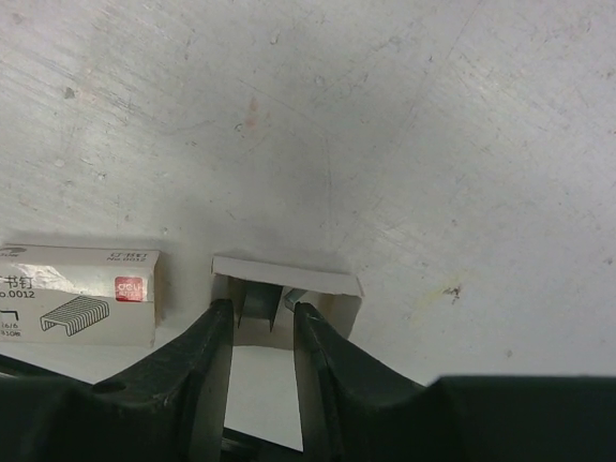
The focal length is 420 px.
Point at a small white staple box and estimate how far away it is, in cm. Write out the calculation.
Location: (60, 295)
Endpoints: (69, 342), (72, 248)
Size in pixels = sqrt((72 - 69)^2 + (342 - 248)^2) = 94 px
True size: about 3.1 cm
Distance from the camera = focal length * true size / size in pixels = 420 * 3.1 / 94 = 13.9 cm
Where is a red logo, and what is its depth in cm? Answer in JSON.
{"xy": [129, 286], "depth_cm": 13.3}
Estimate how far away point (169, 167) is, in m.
0.13
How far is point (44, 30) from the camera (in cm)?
11.1
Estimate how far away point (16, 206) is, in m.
0.13
